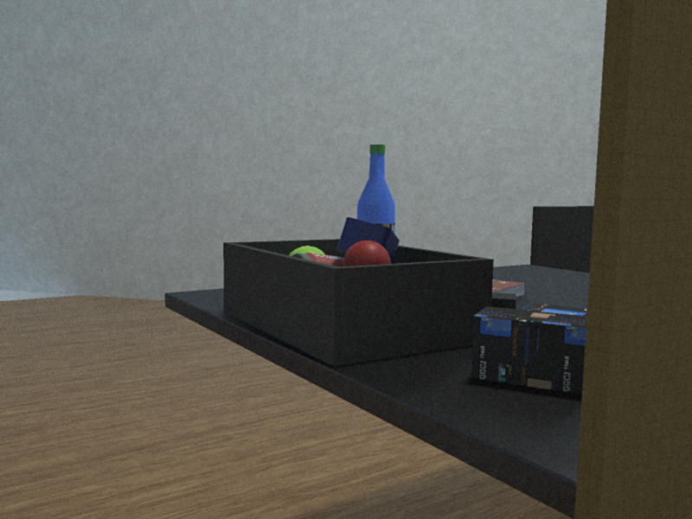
For this image, determine the depth of the spot at pixel (213,296). [mm] 1231
How distant is the box @ (529,349) from the spot at pixel (499,287) in mm? 566
Give an estimate of the distance between the spot at pixel (482,332) and the spot at pixel (501,274). [mm] 949
